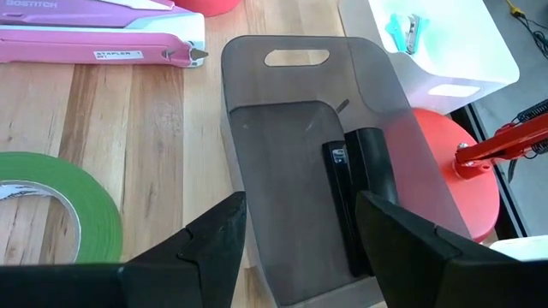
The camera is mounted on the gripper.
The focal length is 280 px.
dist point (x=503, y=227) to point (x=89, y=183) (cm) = 38.1
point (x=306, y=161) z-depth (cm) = 26.3
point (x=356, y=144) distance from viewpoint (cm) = 22.4
